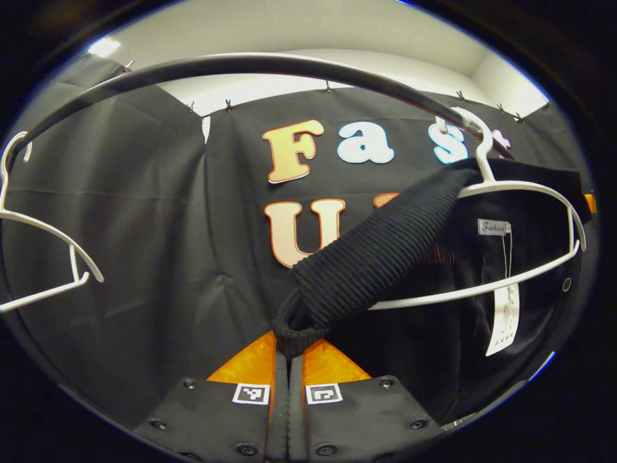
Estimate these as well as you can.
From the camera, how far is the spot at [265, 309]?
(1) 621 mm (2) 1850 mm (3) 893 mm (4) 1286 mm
3

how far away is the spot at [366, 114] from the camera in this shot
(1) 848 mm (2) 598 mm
1

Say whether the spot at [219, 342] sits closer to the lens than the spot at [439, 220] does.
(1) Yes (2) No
2

